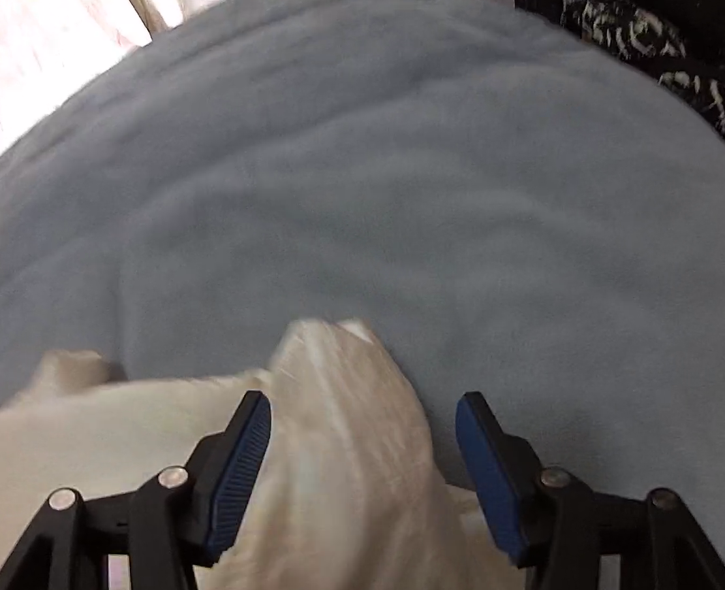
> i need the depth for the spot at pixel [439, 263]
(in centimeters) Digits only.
21.8
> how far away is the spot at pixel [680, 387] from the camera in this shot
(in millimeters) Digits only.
145
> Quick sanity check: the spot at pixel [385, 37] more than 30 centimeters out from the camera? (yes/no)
Yes.
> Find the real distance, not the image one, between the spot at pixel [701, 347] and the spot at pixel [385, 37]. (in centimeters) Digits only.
43.0
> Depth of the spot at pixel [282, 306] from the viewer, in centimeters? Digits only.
22.6
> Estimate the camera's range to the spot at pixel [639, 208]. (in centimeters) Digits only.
20.3
